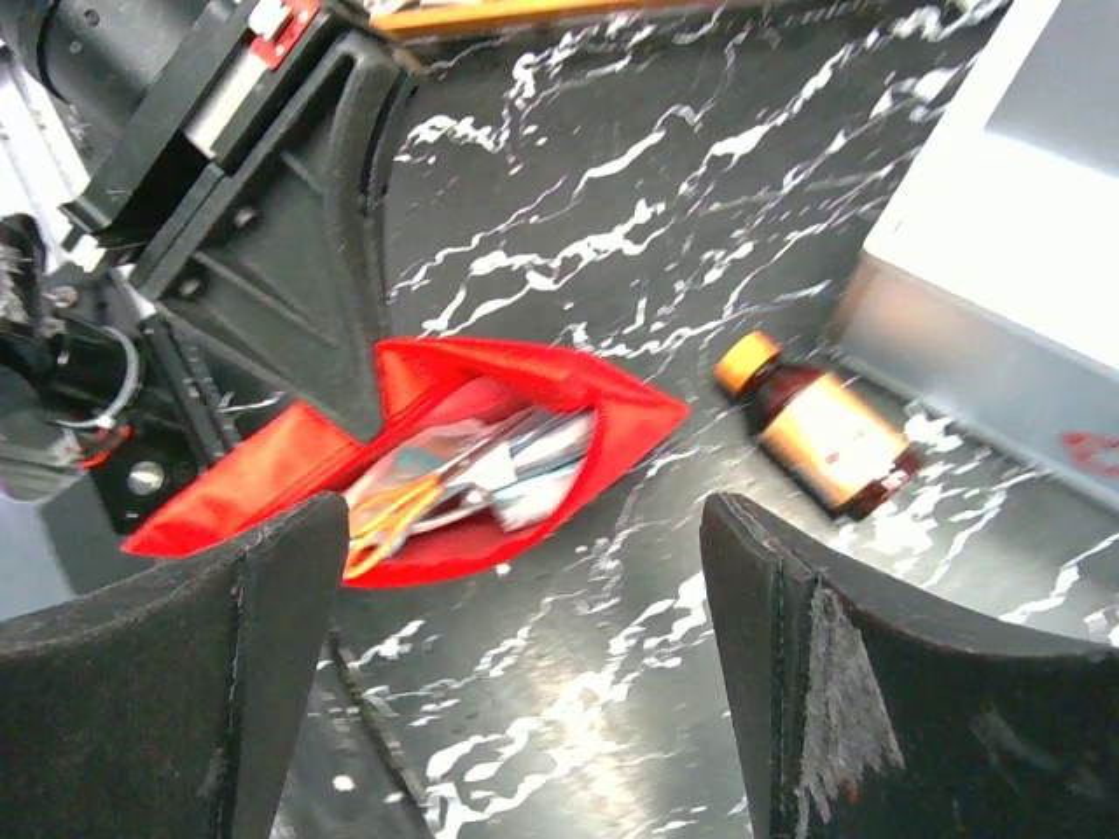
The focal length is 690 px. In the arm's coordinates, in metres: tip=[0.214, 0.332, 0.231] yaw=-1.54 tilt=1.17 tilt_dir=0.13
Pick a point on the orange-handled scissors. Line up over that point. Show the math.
Orange-handled scissors: pixel (410, 502)
Where the gripper would land: (629, 572)
Gap right in the image ≈ -0.066 m
Gap up in the image ≈ 0.018 m
Image right, in the arm's axes = (cos(yaw), sin(yaw)) = (cos(-1.54), sin(-1.54)) = (0.031, -1.000)
Image up, in the arm's axes = (-sin(yaw), cos(yaw)) = (1.000, 0.031)
Move = gap right · image right + gap up · image up = -0.066 · (0.031, -1.000) + 0.018 · (1.000, 0.031) = (0.016, 0.067) m
New position = tip + move = (0.214, 0.332) + (0.016, 0.067) = (0.230, 0.399) m
Distance to move = √(0.016² + 0.067²) = 0.069 m
Lined up already (within 0.02 m)? 0.069 ≥ 0.02, so no
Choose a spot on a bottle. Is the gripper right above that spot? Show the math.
Bottle: pixel (817, 429)
Where the gripper would land: (629, 572)
Gap right in the image ≈ 0.091 m
Gap up in the image ≈ 0.057 m
Image right, in the arm's axes = (cos(yaw), sin(yaw)) = (cos(-1.54), sin(-1.54)) = (0.031, -1.000)
Image up, in the arm's axes = (-sin(yaw), cos(yaw)) = (1.000, 0.031)
Move = gap right · image right + gap up · image up = 0.091 · (0.031, -1.000) + 0.057 · (1.000, 0.031) = (0.060, -0.089) m
New position = tip + move = (0.214, 0.332) + (0.060, -0.089) = (0.274, 0.243) m
Distance to move = √(0.060² + (-0.089)²) = 0.107 m
Lined up (within 0.02 m)? 0.107 ≥ 0.02, so no
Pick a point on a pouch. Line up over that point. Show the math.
Pouch: pixel (437, 380)
Where the gripper would land: (629, 572)
Gap right in the image ≈ -0.046 m
Gap up in the image ≈ 0.053 m
Image right, in the arm's axes = (cos(yaw), sin(yaw)) = (cos(-1.54), sin(-1.54)) = (0.031, -1.000)
Image up, in the arm's axes = (-sin(yaw), cos(yaw)) = (1.000, 0.031)
Move = gap right · image right + gap up · image up = -0.046 · (0.031, -1.000) + 0.053 · (1.000, 0.031) = (0.052, 0.048) m
New position = tip + move = (0.214, 0.332) + (0.052, 0.048) = (0.266, 0.380) m
Distance to move = √(0.052² + 0.048²) = 0.071 m
Lined up already (within 0.02 m)? 0.071 ≥ 0.02, so no
